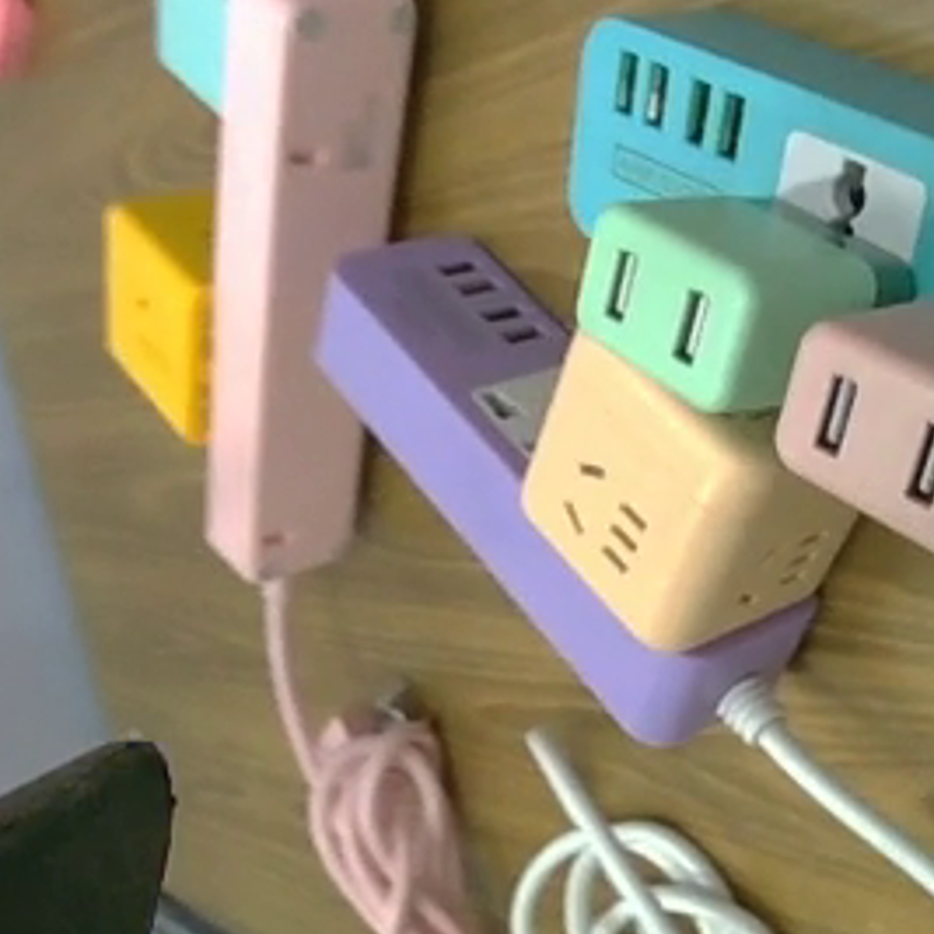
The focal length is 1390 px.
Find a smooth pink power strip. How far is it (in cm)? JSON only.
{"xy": [320, 40], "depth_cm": 35.7}
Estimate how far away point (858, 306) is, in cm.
23.6
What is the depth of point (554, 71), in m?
0.35
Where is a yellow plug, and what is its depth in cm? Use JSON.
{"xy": [669, 505], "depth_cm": 27.7}
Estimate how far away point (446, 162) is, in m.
0.40
